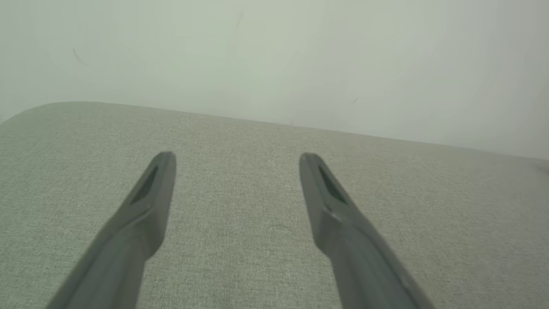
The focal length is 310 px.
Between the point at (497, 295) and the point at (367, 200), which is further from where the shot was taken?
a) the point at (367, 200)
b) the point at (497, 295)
a
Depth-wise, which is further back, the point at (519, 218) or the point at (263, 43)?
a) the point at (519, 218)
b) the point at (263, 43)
b
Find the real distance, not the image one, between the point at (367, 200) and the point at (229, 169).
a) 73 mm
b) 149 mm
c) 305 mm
b
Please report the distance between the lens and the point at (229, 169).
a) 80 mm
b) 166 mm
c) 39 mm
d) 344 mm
d
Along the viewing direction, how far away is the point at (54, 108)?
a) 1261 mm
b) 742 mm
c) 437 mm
c
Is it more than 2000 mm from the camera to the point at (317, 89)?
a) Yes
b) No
b
